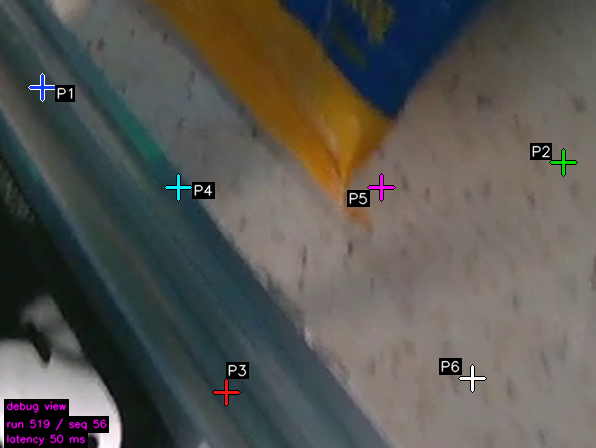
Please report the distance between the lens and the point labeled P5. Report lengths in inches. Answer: 6.7 in.
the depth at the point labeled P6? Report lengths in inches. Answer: 6.2 in.
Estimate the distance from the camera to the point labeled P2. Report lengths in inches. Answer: 5.7 in.
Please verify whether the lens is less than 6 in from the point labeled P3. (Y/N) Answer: N.
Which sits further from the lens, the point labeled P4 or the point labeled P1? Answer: The point labeled P1.
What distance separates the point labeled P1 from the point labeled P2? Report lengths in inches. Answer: 6.8 in.
